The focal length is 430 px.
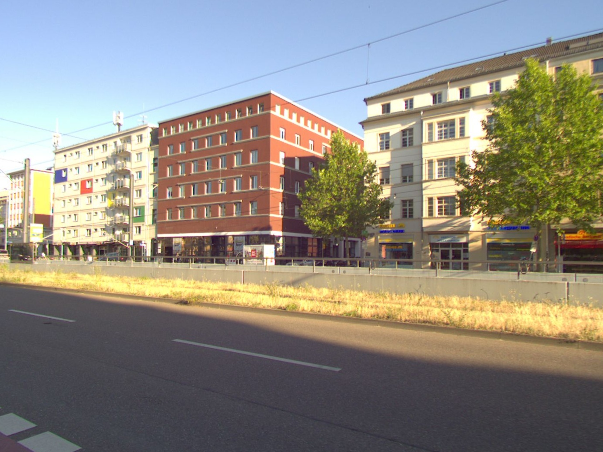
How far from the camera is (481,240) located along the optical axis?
39433 millimetres

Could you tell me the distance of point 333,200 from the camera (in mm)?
39873

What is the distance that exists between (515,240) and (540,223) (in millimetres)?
6766

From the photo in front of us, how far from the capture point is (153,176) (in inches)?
2517

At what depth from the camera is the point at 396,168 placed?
4384 cm

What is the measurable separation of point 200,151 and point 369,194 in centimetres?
2902

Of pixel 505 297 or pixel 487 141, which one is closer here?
pixel 505 297

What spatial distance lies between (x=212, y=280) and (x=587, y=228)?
2488 cm

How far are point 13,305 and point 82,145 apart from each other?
72.8 m

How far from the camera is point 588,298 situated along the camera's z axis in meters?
10.7

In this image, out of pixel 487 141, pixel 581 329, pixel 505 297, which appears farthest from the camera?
pixel 487 141

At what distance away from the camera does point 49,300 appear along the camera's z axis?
12129 millimetres

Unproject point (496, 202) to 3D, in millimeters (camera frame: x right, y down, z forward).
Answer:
(13445, -1533, 31690)

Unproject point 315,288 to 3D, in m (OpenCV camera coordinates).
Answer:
(0.44, 2.01, 14.34)

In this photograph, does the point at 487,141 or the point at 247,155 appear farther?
the point at 247,155

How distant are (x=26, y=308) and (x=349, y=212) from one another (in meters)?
29.9

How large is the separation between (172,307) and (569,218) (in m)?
31.2

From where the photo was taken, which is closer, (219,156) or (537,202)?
(537,202)

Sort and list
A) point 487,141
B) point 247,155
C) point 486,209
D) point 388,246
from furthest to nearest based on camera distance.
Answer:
point 247,155 → point 388,246 → point 487,141 → point 486,209

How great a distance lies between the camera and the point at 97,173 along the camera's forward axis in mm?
71743

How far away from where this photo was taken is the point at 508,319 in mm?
8991

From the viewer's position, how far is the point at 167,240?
61487 mm

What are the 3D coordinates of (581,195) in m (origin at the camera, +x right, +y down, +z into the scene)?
(16.60, -1.74, 27.74)
